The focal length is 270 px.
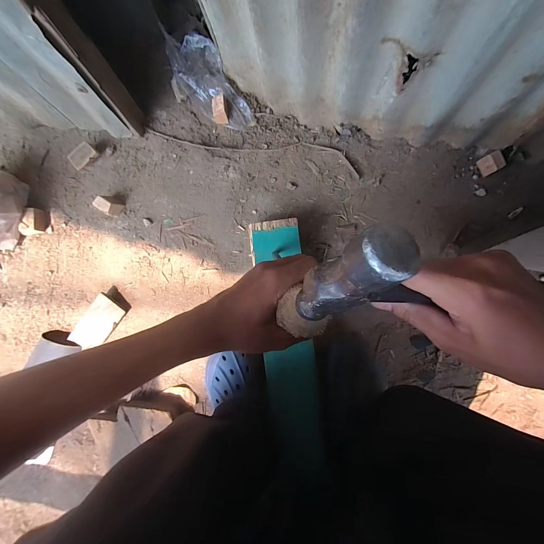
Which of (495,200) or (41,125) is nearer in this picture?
(495,200)

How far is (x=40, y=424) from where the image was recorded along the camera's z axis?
0.612 feet

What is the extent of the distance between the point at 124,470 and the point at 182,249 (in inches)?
15.00

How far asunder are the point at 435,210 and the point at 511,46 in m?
0.258

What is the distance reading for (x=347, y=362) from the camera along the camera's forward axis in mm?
489

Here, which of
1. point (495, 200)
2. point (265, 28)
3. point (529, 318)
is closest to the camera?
point (529, 318)

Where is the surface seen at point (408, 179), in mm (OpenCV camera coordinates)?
(272, -185, 541)

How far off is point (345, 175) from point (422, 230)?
0.615 ft

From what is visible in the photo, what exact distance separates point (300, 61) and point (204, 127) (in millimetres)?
253

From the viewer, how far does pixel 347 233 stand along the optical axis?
54.7cm

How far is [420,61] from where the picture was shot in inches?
14.34

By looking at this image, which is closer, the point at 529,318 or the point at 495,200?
the point at 529,318

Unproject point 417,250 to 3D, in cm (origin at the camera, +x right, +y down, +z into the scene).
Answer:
(28.4, -4.2, 52.9)

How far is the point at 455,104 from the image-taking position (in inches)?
16.59

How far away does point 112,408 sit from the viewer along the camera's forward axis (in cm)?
52.9

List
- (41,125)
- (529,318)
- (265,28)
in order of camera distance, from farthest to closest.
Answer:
(41,125) → (265,28) → (529,318)

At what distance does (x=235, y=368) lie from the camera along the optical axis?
487 mm

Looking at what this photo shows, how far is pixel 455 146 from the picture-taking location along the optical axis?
52.7 cm

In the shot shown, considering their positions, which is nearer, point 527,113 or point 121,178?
point 527,113

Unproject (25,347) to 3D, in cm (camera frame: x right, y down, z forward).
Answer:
(-51.9, 16.0, 57.2)

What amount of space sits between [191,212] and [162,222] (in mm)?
62

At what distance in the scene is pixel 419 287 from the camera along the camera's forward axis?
0.549 ft

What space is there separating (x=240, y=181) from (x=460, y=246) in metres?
0.455
